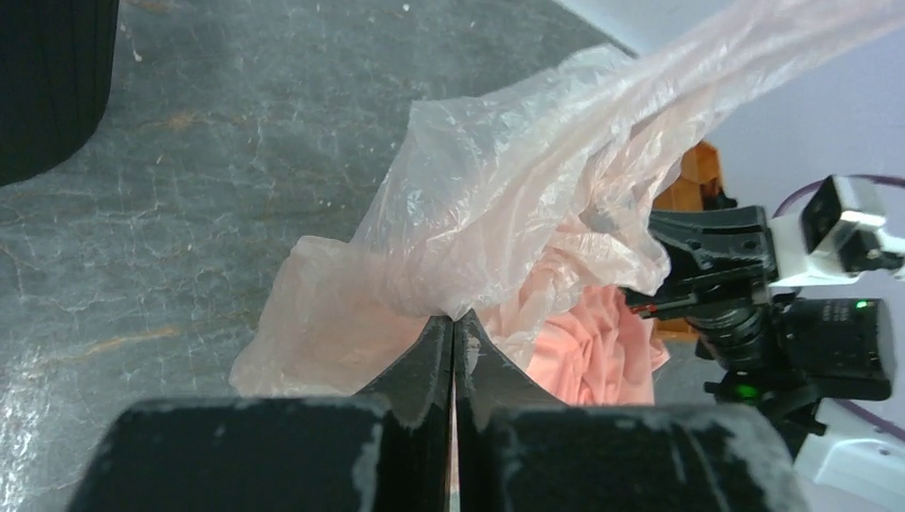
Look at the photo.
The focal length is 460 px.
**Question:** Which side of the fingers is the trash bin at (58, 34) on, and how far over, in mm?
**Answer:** 176 mm left.

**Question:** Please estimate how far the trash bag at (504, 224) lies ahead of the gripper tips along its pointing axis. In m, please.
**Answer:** Approximately 0.032 m.

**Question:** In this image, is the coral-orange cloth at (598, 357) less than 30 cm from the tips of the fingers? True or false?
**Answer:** false

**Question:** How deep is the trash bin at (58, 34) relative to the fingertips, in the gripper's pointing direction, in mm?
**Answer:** Around 127 mm forward.

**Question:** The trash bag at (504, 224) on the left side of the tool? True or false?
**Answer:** false

